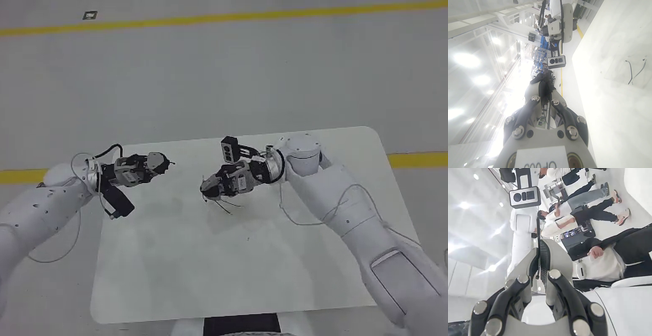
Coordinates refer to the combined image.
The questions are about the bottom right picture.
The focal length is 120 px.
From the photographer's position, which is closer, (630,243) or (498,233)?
(630,243)

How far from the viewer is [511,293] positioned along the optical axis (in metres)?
0.07

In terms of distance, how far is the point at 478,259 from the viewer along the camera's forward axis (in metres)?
4.62

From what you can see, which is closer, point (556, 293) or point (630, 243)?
point (556, 293)

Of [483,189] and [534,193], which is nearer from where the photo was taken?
[534,193]

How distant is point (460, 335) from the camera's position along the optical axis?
449mm

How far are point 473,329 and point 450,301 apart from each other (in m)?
5.13

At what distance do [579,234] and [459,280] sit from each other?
17.313 ft

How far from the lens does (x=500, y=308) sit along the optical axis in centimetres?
6.5

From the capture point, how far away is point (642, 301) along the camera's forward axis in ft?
1.35

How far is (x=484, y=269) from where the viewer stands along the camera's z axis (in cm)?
474.2

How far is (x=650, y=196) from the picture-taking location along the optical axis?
0.34 metres

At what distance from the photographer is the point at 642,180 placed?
0.35 meters

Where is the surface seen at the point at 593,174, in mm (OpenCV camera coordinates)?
(1024, -1860, 2769)

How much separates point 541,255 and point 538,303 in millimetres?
383

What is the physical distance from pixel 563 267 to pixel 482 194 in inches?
257.47

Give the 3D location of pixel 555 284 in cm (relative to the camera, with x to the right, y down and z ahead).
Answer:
(0.3, 2.2, 7.9)
